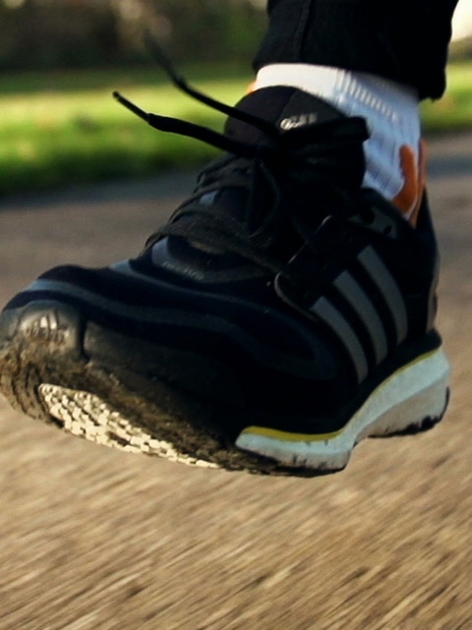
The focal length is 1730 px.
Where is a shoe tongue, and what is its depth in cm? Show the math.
Pixel: (279, 112)
Endpoints: (227, 121), (336, 109)
Apparent span = √((336 − 227)² + (121 − 109)²) = 110 px
Actual span ≈ 6.5 cm
Distance = focal length × actual span ÷ apparent span = 1730 × 6.5 ÷ 110 = 102.2 cm
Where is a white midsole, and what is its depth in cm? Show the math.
Pixel: (366, 422)
Endpoints: (238, 447), (448, 376)
Apparent span = √((448 − 238)² + (447 − 376)²) = 222 px
Actual span ≈ 13.0 cm
Distance = focal length × actual span ÷ apparent span = 1730 × 13.0 ÷ 222 = 101.3 cm
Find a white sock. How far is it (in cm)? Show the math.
Pixel: (380, 119)
Endpoints: (273, 64), (421, 174)
Apparent span = √((421 − 273)² + (174 − 64)²) = 184 px
Actual span ≈ 11.1 cm
Distance = focal length × actual span ÷ apparent span = 1730 × 11.1 ÷ 184 = 104.4 cm
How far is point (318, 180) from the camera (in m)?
0.985
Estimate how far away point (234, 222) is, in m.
0.966
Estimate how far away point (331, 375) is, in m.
0.952
